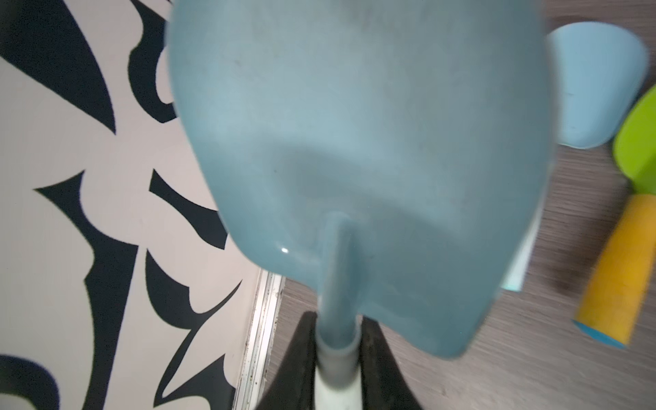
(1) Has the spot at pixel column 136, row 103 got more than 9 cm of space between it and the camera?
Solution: Yes
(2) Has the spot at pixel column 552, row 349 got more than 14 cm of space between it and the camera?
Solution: Yes
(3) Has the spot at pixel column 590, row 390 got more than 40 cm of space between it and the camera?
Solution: No
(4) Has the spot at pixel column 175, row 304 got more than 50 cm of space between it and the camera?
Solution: No
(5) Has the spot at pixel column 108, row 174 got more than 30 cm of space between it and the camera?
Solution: No
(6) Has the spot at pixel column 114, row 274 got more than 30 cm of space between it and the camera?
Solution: No
